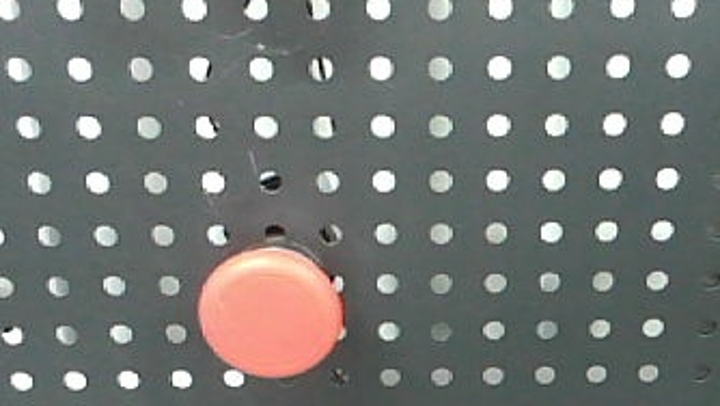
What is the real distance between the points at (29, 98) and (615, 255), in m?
0.167
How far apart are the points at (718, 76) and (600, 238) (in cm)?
5.4
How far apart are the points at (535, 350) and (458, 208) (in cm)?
5.1
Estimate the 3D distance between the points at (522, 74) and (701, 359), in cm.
10.3
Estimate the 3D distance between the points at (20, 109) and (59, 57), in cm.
1.8
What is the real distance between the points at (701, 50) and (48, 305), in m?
0.198
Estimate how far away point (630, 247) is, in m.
0.304
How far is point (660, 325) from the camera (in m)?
0.315
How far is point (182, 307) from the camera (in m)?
0.310
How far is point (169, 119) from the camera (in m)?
0.285
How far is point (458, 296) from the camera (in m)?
0.312
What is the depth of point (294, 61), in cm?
28.0
